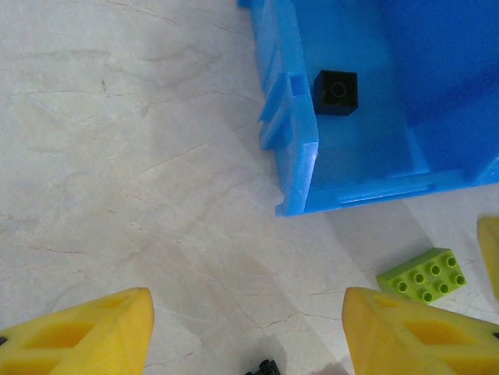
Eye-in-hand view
- If motion from the green lego @ (432, 275)'s position to the small black cube brick @ (335, 87)'s position continued one more equal step, would it end up to the left or right of the small black cube brick @ (335, 87)?
A. right
B. left
- B.
- If the small black cube brick @ (335, 87) were shoved to the left across the picture, would it head toward the middle or the edge?
A. the edge
B. the middle
- B.
